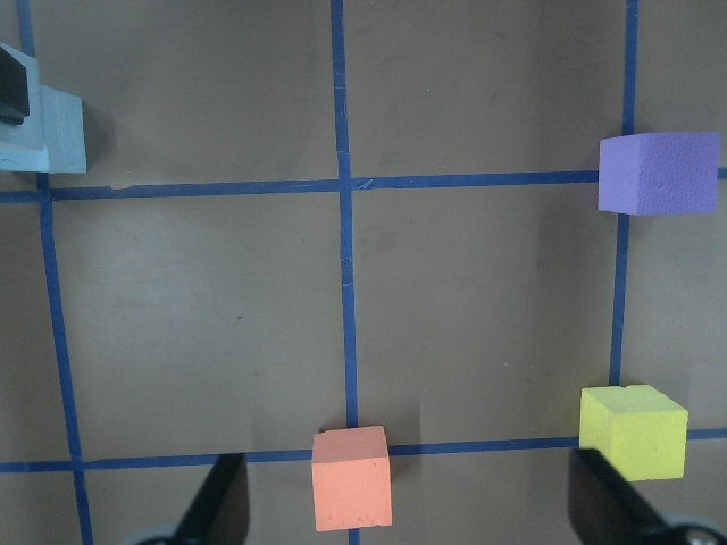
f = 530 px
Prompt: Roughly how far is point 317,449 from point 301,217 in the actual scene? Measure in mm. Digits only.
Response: 192

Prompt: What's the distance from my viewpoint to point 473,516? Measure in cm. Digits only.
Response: 49.2

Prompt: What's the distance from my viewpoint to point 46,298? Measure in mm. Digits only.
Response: 442

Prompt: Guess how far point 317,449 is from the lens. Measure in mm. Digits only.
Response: 435

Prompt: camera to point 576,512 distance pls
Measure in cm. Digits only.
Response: 14.1

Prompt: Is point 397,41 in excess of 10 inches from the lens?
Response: yes

